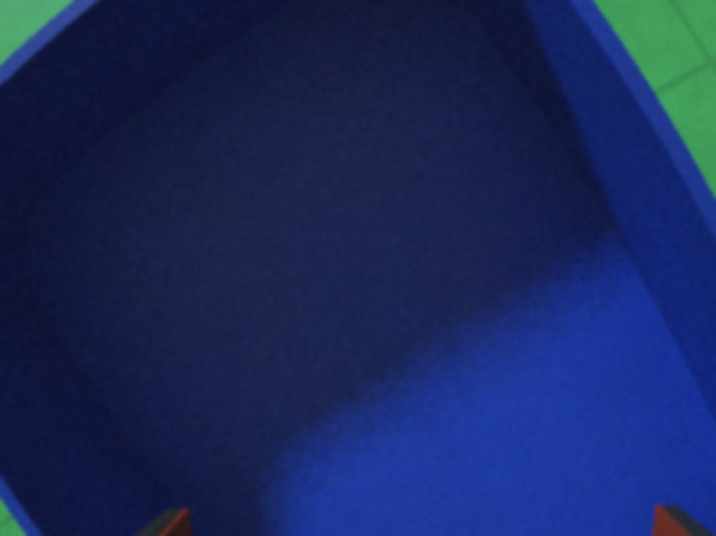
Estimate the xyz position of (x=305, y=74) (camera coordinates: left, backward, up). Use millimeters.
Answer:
(18, -222, 68)

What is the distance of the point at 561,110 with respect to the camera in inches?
7.73

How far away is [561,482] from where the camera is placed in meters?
0.219

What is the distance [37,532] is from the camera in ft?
0.511

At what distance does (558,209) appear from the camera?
0.217 meters

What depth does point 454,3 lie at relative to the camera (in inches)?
8.57

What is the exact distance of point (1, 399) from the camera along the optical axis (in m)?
0.177

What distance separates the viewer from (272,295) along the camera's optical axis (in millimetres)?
225

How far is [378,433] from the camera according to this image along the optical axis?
0.224 m

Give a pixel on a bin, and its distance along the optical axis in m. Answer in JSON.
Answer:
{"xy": [378, 362], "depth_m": 0.223}

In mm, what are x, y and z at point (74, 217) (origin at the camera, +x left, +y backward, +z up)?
(105, -230, 22)
